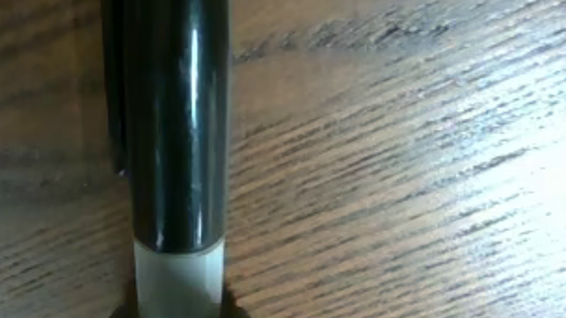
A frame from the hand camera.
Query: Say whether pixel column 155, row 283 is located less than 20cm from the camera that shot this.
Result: Yes.
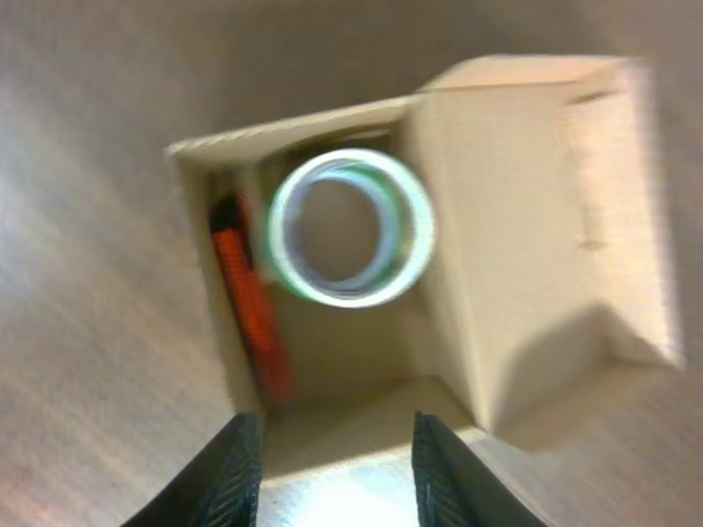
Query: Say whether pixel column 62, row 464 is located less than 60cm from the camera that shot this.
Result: Yes.
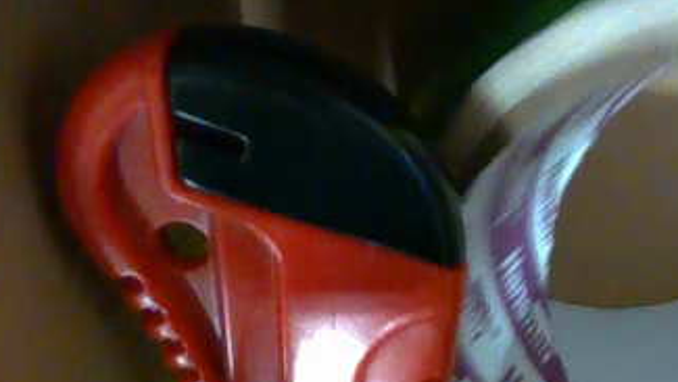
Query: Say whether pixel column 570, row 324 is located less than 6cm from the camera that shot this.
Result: No.
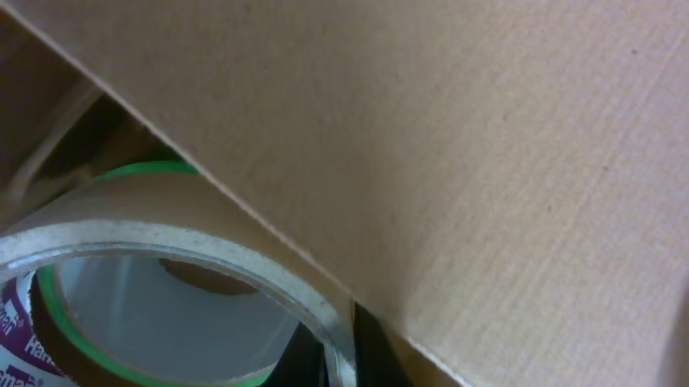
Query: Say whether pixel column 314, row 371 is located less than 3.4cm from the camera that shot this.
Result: No.
